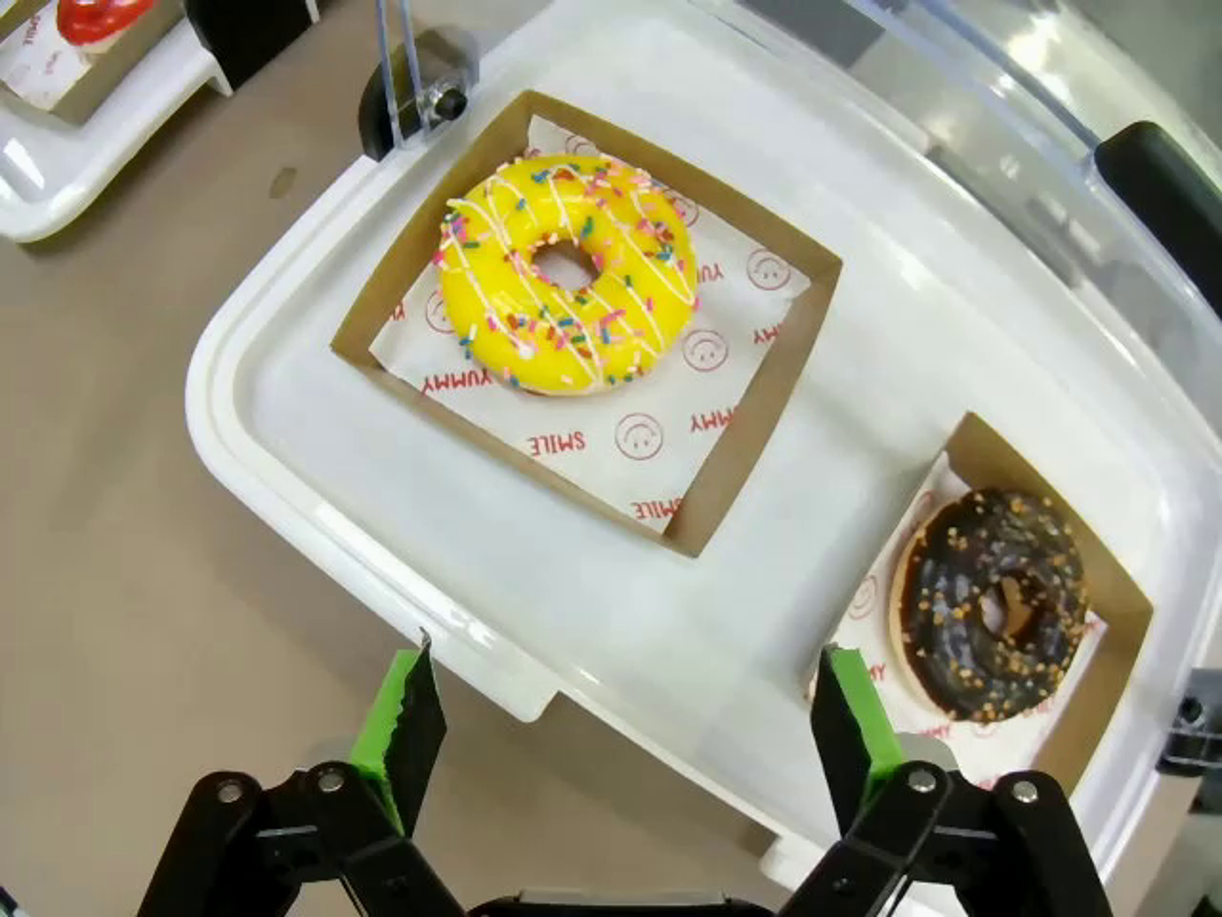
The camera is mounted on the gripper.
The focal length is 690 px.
(1) Tell me the width of the yellow donut at (554, 339) in the real world. Tell me briefly.
Solution: roughly 8.7 centimetres
(2) Depth of the boxed chocolate sprinkled donut at (995, 619) from the viewer? Tell me briefly.
Solution: Maybe 24.3 centimetres.
(3) Estimate the distance that separates the boxed chocolate sprinkled donut at (995, 619) and the yellow donut at (554, 339). Tell me briefly.
Solution: Close to 20.1 centimetres.
